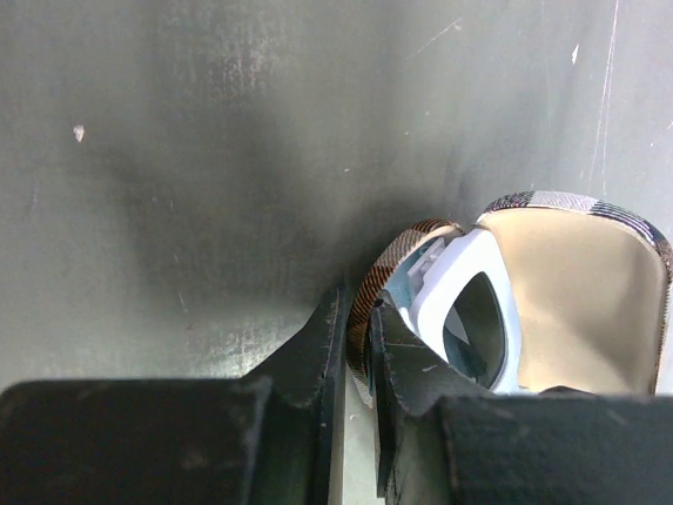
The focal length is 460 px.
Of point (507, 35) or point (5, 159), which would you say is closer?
point (5, 159)

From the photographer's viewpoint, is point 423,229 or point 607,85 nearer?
point 423,229

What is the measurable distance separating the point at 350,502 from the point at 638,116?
22.9 cm

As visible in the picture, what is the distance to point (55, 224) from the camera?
0.098 m

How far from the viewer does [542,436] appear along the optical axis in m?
0.031

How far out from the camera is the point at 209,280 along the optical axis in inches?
4.88

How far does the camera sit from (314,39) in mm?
111

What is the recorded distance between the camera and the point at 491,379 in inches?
6.39

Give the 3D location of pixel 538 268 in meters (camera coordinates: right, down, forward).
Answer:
(0.066, 0.005, 0.147)

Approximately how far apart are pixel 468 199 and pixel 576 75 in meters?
0.067

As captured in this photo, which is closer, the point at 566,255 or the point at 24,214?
the point at 24,214

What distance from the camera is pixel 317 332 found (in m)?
0.105

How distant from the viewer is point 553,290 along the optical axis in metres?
0.147

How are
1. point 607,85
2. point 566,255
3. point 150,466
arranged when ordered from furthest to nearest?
1. point 607,85
2. point 566,255
3. point 150,466

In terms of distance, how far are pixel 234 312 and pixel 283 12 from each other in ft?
0.261

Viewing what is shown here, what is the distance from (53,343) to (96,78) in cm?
6.1

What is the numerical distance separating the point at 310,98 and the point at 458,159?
6.3cm

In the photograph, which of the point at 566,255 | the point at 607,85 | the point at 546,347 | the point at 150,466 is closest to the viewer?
the point at 150,466

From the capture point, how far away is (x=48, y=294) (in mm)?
103

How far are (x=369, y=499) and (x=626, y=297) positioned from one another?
15.5 centimetres

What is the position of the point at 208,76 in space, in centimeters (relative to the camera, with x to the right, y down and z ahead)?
(-2.8, -3.9, 10.2)

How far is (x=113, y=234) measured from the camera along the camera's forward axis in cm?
10.5

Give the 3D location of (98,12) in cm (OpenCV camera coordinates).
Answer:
(-4.5, -4.5, 8.7)
